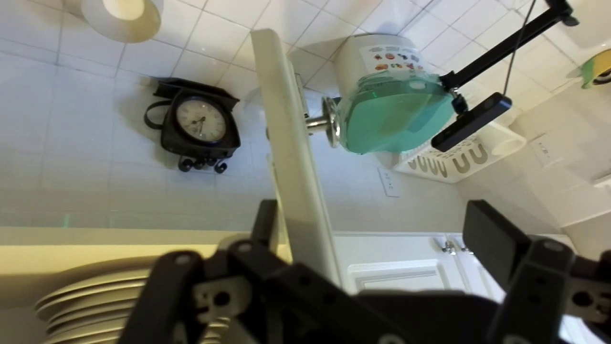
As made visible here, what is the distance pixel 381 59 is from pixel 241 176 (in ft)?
1.423

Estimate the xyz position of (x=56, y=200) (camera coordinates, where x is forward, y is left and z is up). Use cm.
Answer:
(62.0, 44.3, -5.0)

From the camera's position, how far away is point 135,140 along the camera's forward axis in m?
0.762

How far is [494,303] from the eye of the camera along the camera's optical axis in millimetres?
91

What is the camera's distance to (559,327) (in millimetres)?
75

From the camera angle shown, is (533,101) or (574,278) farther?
(533,101)

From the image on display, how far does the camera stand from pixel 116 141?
73.5cm

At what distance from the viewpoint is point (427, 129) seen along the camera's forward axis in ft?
2.802

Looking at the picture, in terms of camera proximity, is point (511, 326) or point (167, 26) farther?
point (167, 26)

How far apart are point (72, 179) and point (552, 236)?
4.729 ft

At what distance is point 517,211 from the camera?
1347 millimetres

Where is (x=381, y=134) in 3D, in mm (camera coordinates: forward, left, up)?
(829, -176, 89)

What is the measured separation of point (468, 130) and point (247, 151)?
535 millimetres

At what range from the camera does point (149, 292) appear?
93mm

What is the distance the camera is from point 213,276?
0.110m

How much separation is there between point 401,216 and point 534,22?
0.708 meters

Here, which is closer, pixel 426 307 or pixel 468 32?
pixel 426 307
